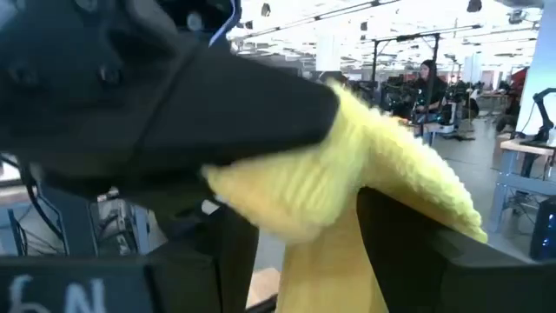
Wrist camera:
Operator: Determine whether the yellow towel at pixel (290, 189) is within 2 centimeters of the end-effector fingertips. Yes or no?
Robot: No.
